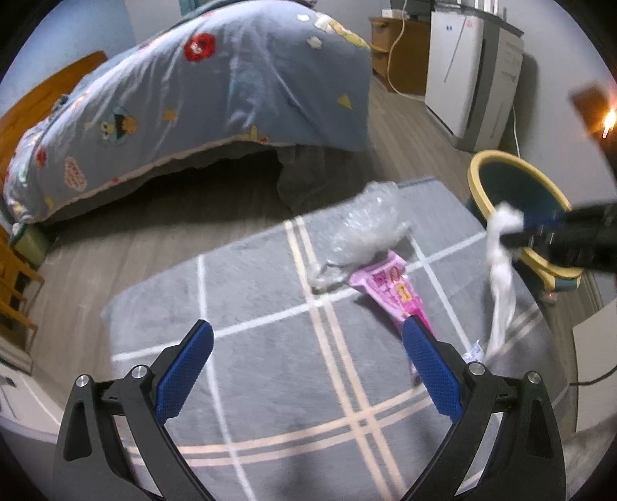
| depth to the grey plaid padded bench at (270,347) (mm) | 211 |
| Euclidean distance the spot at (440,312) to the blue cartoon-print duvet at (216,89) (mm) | 544 |
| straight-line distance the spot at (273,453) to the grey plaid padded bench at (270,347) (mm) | 104 |
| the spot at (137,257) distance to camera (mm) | 589 |
